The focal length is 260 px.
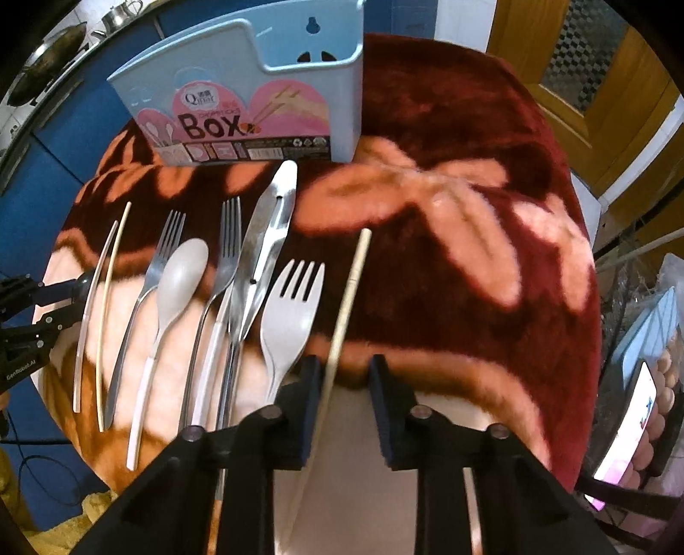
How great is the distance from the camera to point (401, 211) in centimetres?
14.5

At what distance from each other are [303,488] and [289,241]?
0.435ft

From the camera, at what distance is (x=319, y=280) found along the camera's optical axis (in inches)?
5.02

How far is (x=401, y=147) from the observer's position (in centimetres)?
18.9

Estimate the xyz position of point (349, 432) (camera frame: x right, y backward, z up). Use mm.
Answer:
(3, -107, -72)

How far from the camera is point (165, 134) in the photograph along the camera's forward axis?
152mm

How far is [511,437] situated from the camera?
0.190ft

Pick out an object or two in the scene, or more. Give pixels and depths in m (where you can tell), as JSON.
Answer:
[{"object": "wooden chopstick", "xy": [346, 311], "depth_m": 0.126}, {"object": "blue holder", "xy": [299, 63]}]

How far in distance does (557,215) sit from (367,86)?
0.196m

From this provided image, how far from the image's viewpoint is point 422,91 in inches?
7.65

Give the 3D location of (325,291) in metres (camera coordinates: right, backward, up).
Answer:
(-0.008, -0.132, -0.007)

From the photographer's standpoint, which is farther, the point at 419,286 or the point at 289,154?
the point at 289,154

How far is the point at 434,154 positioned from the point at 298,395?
191mm

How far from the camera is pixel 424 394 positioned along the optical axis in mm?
110

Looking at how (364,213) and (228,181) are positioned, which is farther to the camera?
(228,181)

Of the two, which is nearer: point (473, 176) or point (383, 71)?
point (473, 176)

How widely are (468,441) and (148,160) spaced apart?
0.368 m

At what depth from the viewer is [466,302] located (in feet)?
0.406
